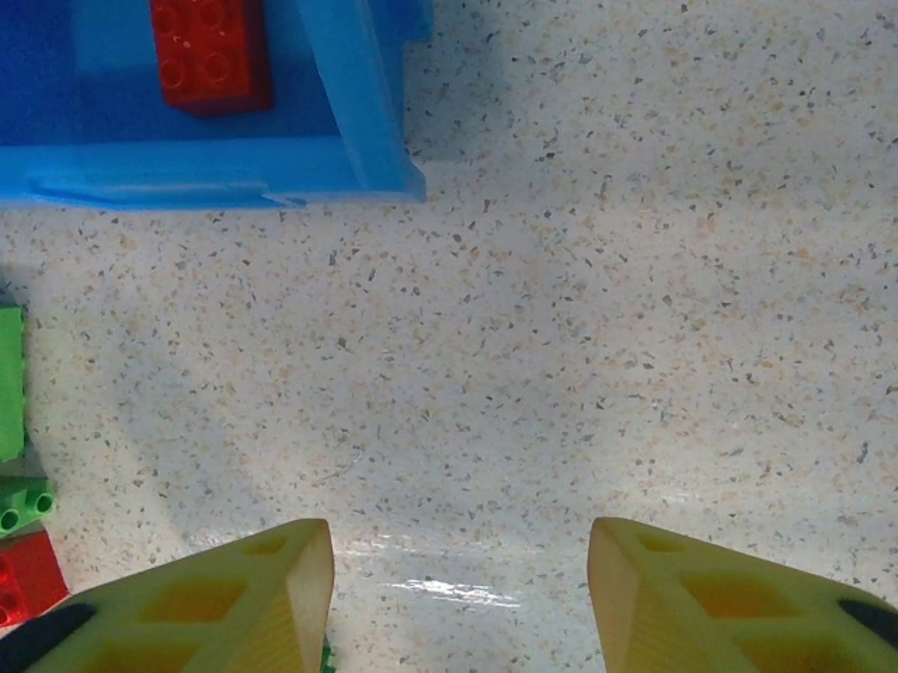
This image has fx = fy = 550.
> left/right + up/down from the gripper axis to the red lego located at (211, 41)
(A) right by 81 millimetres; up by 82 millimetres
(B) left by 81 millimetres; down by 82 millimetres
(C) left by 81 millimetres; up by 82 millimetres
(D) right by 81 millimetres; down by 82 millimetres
(C)
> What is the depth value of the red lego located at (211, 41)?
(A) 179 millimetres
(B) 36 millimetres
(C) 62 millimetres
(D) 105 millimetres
(A)
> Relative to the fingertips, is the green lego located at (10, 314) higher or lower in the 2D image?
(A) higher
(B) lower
(A)
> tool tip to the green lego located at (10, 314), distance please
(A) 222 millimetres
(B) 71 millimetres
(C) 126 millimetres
(A)
